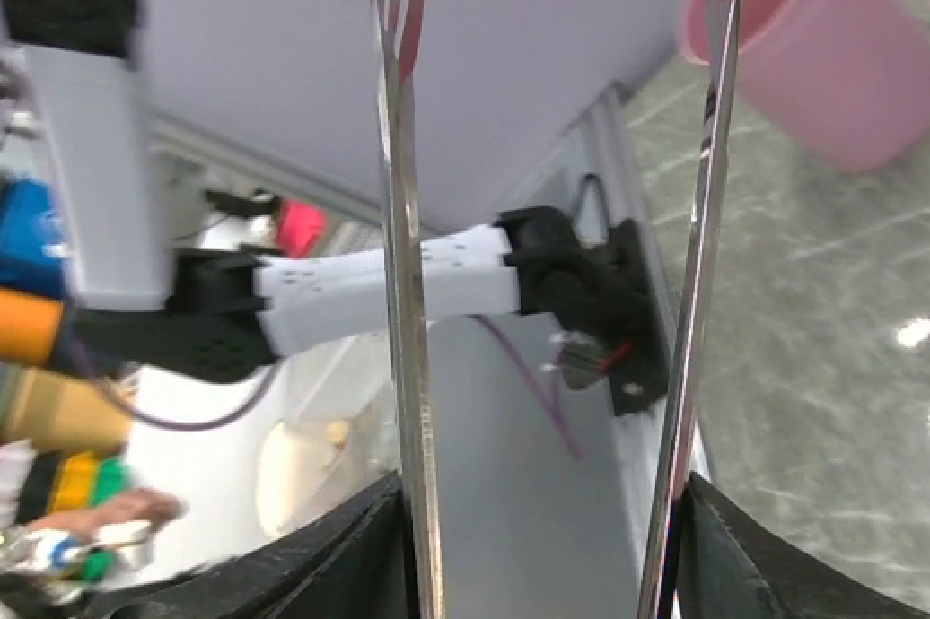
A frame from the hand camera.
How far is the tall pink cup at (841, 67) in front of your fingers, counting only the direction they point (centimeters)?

approximately 34.8cm

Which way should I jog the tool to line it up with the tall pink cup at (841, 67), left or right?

right

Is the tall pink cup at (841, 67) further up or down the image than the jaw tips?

up

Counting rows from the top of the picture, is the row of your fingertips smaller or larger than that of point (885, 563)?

smaller

